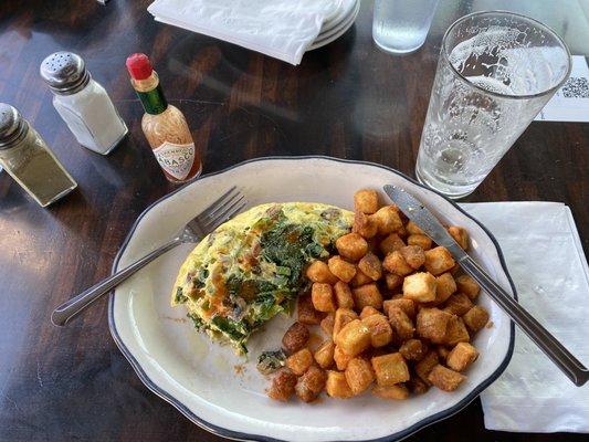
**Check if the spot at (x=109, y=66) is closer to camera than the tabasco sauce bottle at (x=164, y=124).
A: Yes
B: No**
B

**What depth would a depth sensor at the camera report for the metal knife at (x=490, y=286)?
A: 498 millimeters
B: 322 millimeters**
A

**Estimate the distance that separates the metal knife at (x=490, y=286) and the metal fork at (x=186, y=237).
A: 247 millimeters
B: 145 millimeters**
A

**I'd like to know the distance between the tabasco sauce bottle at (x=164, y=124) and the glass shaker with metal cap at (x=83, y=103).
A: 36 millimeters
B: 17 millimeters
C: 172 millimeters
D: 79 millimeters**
D

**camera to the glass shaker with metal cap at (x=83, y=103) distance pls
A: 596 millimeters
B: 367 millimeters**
A

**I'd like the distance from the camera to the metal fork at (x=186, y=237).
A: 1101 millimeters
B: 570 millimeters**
B

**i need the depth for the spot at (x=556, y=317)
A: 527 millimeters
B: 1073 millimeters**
A

